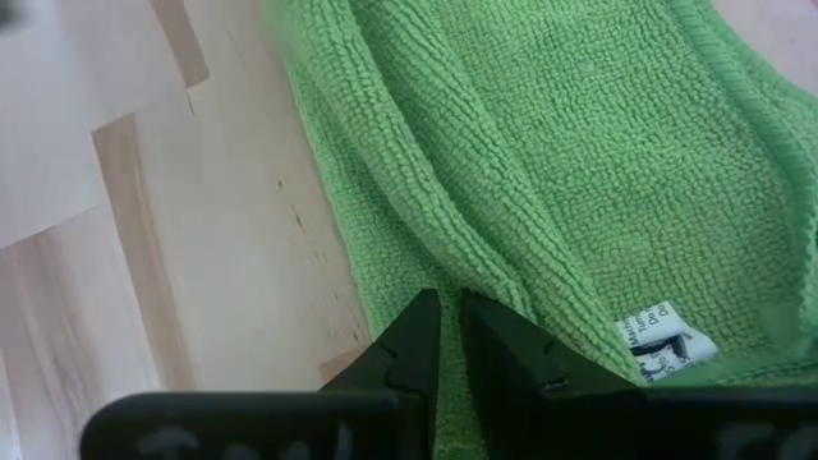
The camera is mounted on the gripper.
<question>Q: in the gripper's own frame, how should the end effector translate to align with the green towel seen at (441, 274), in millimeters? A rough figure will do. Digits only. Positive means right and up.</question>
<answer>-2, 7</answer>
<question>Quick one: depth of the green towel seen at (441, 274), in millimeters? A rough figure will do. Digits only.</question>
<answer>110</answer>
